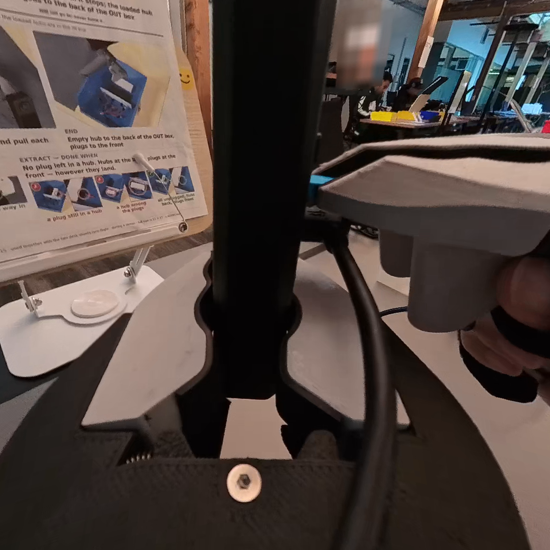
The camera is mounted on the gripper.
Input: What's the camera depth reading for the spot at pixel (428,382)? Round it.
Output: 7cm
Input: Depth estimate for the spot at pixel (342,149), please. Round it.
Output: 122cm
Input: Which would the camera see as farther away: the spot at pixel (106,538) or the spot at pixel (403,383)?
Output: The spot at pixel (403,383)
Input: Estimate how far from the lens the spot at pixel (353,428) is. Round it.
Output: 6cm
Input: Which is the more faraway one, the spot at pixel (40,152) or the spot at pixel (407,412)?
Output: The spot at pixel (40,152)
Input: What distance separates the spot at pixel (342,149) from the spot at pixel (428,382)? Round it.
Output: 128cm
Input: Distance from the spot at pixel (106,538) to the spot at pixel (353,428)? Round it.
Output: 5cm
